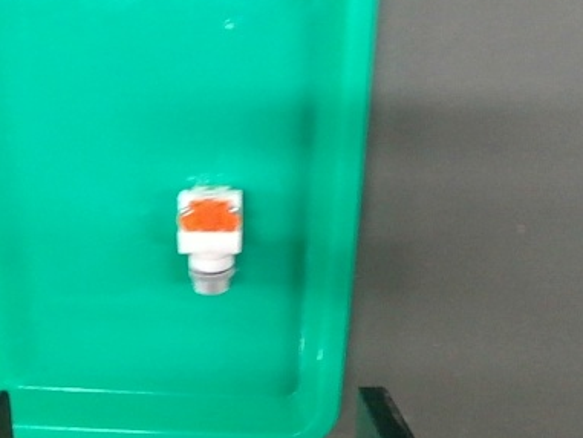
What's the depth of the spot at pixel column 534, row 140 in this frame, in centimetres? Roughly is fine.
38 centimetres

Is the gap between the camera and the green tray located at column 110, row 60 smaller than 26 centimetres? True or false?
False

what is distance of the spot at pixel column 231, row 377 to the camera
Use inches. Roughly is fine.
17 inches

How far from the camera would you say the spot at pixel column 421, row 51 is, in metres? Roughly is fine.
0.35 metres

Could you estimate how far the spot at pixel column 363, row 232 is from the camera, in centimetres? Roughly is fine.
39 centimetres

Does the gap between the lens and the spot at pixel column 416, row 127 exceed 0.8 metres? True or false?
False

